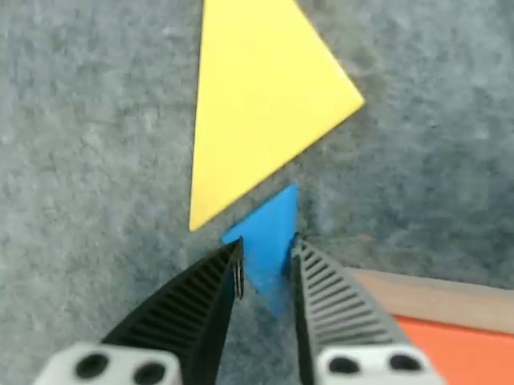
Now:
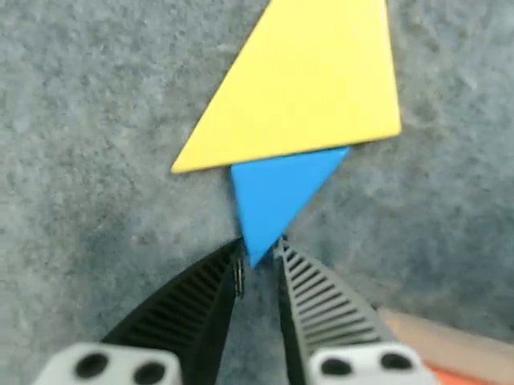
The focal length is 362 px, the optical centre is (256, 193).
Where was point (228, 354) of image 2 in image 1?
hidden
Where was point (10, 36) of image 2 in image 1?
out of view
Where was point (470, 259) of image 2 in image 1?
[432, 199]
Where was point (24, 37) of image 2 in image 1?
out of view
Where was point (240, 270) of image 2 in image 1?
on the gripper
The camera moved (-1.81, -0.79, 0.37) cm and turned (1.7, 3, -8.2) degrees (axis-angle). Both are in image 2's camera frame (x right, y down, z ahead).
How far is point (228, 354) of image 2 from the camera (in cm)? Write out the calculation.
In image 1: hidden, so can't triangulate
Depth by eye ≈ 14.1 cm
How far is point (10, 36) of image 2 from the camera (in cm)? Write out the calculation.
In image 1: out of view, so can't triangulate
Depth by eye ≈ 13.1 cm
